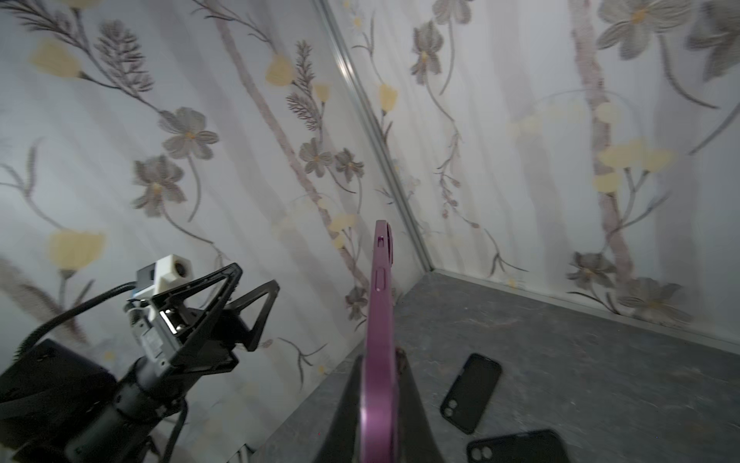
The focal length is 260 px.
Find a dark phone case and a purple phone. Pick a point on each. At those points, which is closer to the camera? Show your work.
Dark phone case: at (474, 384), depth ≈ 54.9 cm
Purple phone: at (379, 389), depth ≈ 7.1 cm
Compare the depths: 7.1 < 54.9
Closer to the camera: purple phone
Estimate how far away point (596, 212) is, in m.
0.516
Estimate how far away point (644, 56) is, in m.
0.373
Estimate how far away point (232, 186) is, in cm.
63.4
